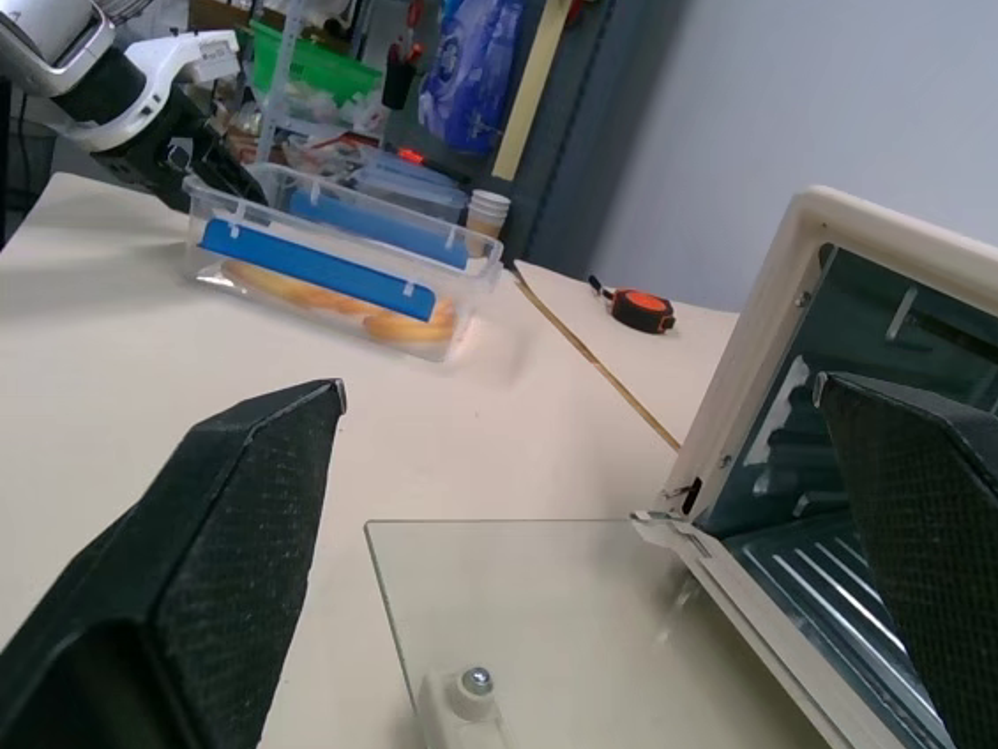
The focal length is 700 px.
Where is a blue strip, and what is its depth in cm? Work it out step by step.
Position in the image: (265, 251)
Edge pixels: (205, 232), (434, 306)
Span in pixels = √((434 - 205)² + (306 - 232)²) = 241 px
True span ≈ 14.7 cm
Distance from the camera = focal length × true span / span in pixels = 700 × 14.7 / 241 = 42.7 cm
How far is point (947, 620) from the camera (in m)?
0.071
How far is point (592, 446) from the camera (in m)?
0.442
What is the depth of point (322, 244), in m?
0.442
